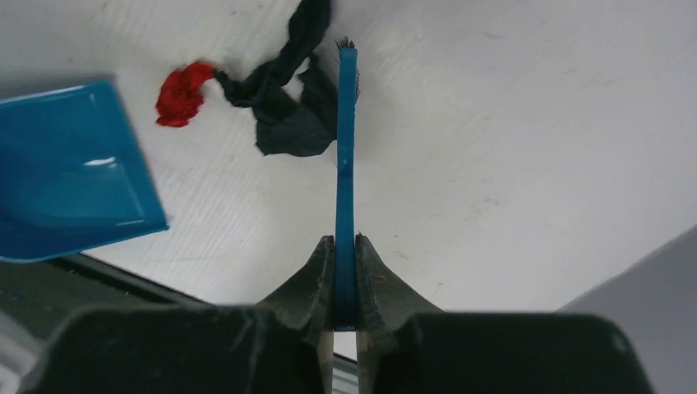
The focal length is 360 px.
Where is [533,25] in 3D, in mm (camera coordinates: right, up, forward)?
(120, 109, 224)

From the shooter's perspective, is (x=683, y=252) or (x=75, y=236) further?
(x=683, y=252)

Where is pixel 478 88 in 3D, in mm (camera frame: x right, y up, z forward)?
(93, 75, 247)

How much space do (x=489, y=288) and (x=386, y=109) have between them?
0.230 m

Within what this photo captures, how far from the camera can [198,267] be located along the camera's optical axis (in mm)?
339

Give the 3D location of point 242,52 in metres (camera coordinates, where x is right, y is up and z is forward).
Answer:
(-0.066, 0.093, 0.229)

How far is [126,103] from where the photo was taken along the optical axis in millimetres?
246

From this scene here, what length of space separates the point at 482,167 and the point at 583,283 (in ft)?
0.670

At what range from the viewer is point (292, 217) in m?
0.307

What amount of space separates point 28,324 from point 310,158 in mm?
371

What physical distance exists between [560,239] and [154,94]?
36.4 cm

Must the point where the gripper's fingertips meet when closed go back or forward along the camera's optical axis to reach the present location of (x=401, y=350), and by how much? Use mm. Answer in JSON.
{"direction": "back", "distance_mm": 116}

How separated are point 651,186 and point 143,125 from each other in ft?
1.359

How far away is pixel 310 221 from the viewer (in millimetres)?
310

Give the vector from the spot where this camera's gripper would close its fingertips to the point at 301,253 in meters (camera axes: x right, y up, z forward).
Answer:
(-0.040, -0.036, 0.182)

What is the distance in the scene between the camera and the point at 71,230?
29.8 centimetres

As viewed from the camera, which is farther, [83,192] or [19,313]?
[19,313]

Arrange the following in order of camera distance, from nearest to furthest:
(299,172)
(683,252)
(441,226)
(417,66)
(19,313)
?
1. (417,66)
2. (299,172)
3. (441,226)
4. (683,252)
5. (19,313)

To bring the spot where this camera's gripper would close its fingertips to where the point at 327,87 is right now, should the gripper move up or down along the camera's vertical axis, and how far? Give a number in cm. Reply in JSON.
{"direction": "up", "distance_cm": 9.0}

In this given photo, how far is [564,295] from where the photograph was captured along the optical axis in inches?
14.99

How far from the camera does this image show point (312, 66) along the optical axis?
0.747 feet

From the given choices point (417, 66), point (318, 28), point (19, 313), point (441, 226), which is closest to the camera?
point (318, 28)

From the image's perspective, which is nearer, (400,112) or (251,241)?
(400,112)

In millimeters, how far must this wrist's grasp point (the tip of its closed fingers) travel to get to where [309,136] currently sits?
117

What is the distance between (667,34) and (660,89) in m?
0.039

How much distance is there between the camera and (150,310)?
3.4 centimetres

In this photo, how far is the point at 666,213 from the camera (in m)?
0.319
